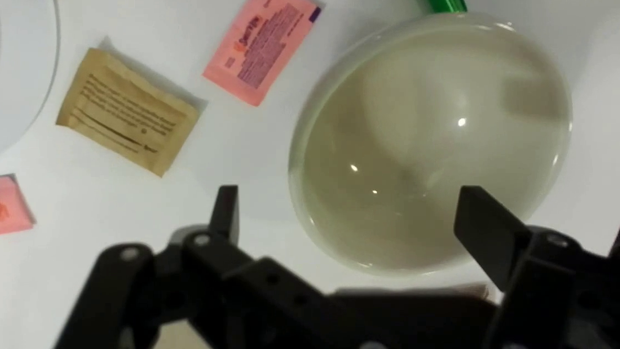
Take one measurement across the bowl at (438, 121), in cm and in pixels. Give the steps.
Physical span ~ 13.4 cm
Opposite edges: (304, 228), (547, 56)
Span in the image = sqrt((547 - 304)**2 + (228 - 56)**2) = 298 px
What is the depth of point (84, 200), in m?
0.238
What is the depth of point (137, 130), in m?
0.217
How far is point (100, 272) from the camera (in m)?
0.100
